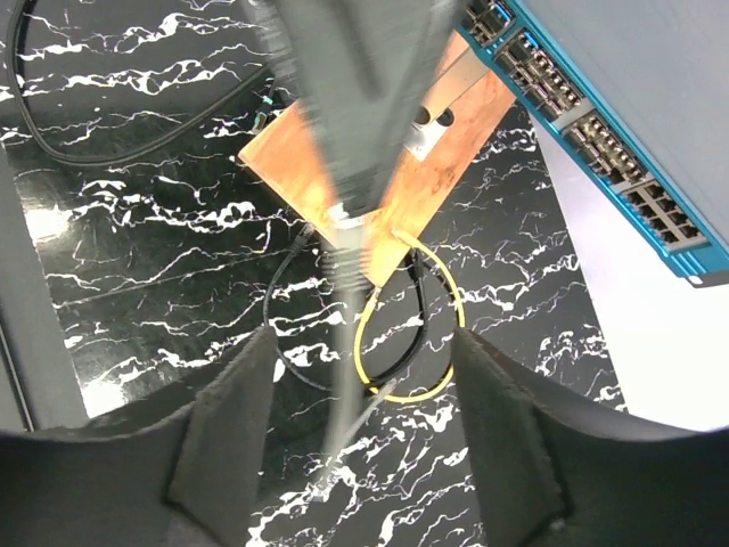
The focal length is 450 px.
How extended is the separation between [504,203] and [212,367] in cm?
63.1

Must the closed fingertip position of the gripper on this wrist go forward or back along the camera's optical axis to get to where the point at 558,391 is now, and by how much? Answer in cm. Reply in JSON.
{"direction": "back", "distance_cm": 5.8}

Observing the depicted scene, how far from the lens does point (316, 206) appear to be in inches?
20.19

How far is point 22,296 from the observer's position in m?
0.381

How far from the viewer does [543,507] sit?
0.242 feet

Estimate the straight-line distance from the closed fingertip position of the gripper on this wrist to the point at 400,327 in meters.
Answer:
0.407

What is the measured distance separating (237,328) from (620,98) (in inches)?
15.13

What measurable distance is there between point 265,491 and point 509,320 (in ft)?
1.290

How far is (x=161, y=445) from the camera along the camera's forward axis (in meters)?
0.067

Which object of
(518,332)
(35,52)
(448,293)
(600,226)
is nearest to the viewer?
(35,52)

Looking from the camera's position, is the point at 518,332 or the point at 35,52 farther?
the point at 518,332

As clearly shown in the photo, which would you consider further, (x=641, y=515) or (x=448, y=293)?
(x=448, y=293)

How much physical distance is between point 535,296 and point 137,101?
1.890 feet

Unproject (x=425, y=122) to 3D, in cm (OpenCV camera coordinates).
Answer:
(6.9, -19.0, 54.3)

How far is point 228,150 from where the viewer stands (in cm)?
48.7

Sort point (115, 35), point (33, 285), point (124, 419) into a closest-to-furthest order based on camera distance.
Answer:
point (124, 419) → point (33, 285) → point (115, 35)

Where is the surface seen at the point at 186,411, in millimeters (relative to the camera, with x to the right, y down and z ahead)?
(-33, 24, 80)

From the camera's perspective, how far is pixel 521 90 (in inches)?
11.43

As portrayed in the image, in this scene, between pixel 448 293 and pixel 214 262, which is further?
pixel 448 293

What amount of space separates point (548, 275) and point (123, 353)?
58.7cm

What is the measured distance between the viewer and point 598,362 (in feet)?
2.351

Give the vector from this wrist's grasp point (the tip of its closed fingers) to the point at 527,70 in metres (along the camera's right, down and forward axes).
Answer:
(0.101, -0.149, 0.127)

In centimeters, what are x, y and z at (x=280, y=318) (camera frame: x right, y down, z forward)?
(-9.5, 4.3, 48.4)

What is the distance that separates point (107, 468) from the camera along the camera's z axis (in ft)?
0.175

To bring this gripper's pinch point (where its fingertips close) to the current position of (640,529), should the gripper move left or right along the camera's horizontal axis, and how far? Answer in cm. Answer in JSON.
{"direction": "right", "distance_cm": 3.5}

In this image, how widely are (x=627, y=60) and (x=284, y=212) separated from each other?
349mm

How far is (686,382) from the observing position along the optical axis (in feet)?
2.120
